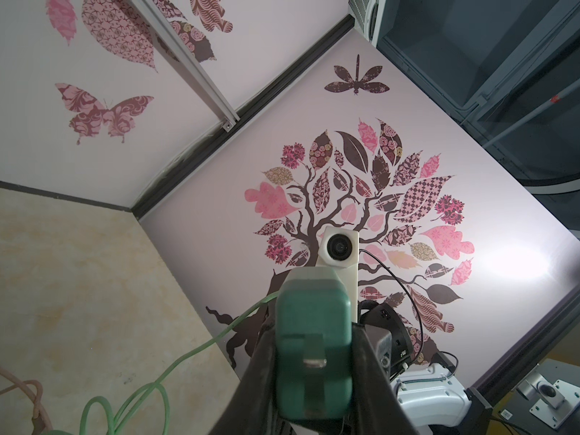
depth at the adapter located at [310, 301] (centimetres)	8.3
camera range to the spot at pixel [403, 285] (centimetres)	68.4
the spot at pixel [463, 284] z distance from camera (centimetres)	65.6
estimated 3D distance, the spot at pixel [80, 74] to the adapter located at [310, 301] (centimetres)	64.9
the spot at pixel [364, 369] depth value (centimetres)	7.1
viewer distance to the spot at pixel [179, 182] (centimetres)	85.5
